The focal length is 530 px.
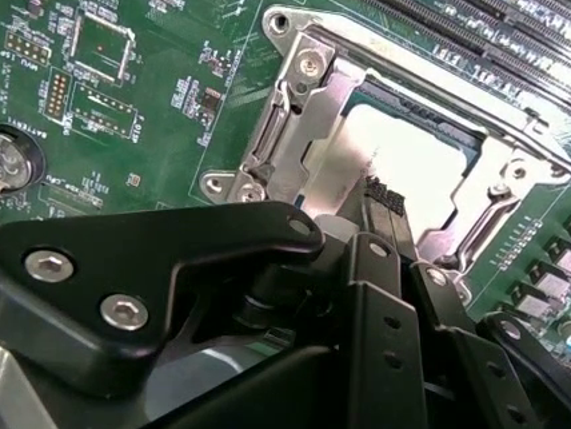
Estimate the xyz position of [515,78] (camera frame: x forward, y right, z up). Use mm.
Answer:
(144, 64, 38)

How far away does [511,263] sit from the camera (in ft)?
0.58

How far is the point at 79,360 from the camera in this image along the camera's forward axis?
71mm

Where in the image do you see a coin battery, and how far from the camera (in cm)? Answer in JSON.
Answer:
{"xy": [6, 157], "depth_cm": 18.0}

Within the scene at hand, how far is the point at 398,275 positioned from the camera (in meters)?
0.12

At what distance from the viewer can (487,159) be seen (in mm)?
154

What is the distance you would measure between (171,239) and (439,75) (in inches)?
3.75

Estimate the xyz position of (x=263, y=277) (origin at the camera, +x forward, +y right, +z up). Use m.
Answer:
(0.109, -0.004, -0.013)

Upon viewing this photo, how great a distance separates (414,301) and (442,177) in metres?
0.05

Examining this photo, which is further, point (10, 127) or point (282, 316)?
point (10, 127)

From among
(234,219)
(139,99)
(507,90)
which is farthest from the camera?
(139,99)

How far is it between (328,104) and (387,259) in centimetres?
5.4

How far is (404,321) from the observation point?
0.310ft

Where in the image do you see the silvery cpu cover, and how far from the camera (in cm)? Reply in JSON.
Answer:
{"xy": [302, 119], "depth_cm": 15.7}

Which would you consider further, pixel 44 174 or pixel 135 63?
pixel 44 174

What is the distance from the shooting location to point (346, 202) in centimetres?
16.3

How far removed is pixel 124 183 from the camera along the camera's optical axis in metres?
0.18

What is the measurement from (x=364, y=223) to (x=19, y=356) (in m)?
0.09

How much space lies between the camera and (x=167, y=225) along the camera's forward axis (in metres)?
0.10
